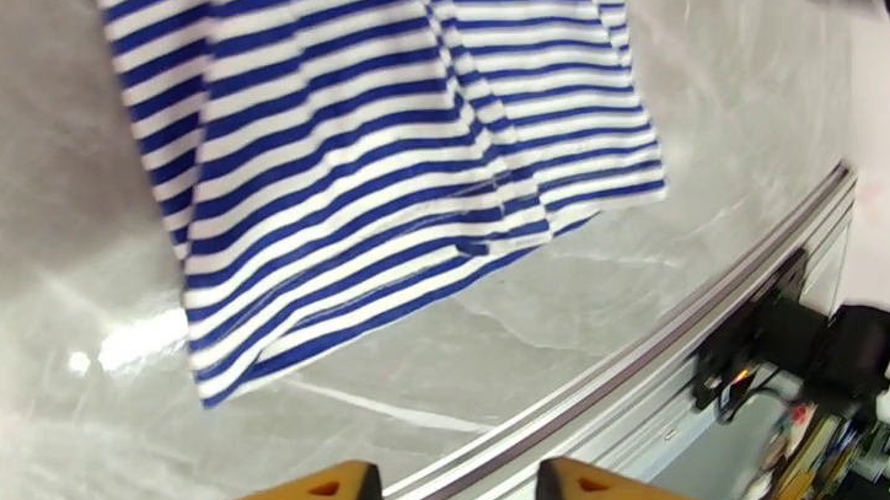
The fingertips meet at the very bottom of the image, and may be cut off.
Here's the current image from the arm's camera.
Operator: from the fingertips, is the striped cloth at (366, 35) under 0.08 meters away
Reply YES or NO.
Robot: NO
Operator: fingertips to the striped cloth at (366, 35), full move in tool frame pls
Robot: left by 0.029 meters, up by 0.068 meters, forward by 0.091 meters
